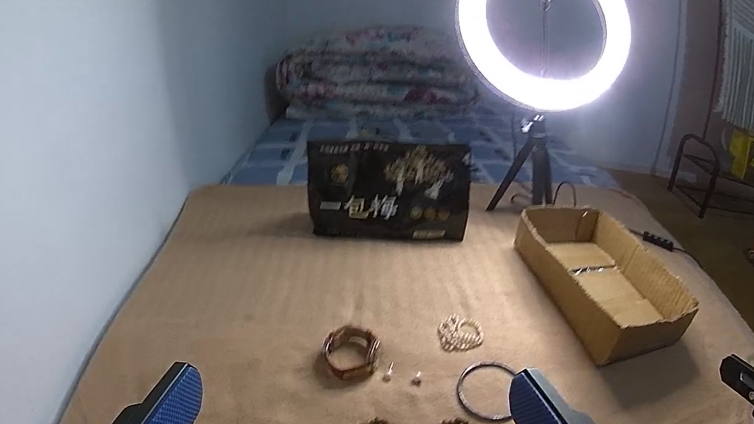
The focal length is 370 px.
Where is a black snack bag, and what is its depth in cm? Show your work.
Location: (365, 187)
Endpoints: (308, 186), (469, 192)
Span in pixels = sqrt((469 - 308)^2 + (192 - 186)^2) = 161 px
Real span ≈ 23.3 cm
Depth = focal length * real span / span in pixels = 370 * 23.3 / 161 = 53.5 cm
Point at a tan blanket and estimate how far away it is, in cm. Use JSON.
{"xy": [241, 297], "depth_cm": 45.2}
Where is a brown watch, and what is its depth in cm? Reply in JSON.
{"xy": [348, 335], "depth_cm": 38.9}
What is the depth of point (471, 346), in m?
0.38
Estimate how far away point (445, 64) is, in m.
1.09
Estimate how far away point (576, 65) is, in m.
0.41
